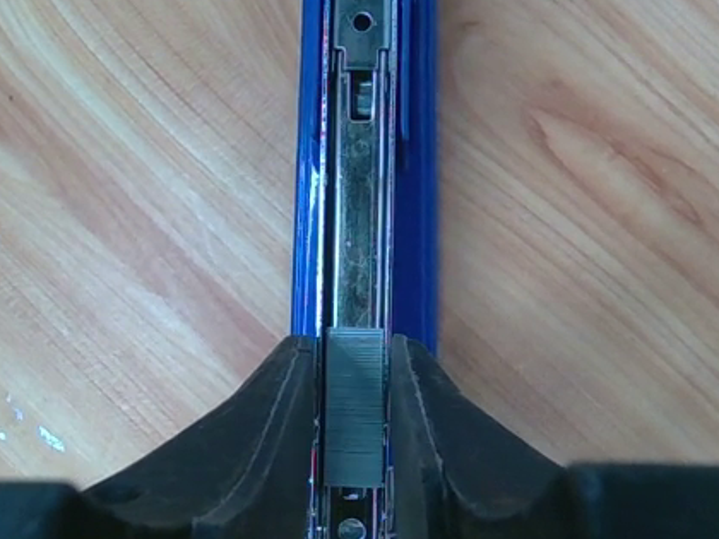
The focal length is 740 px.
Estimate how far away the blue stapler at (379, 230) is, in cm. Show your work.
True size ≈ 3.2 cm
Edges: (295, 228), (436, 232)
Apparent size = √((436 - 295)² + (232 - 228)²) = 141 px
Distance = focal length · true size / apparent size = 740 · 3.2 / 141 = 16.8 cm
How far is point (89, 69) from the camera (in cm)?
19.0
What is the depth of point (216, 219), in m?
0.187
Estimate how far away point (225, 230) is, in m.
0.186
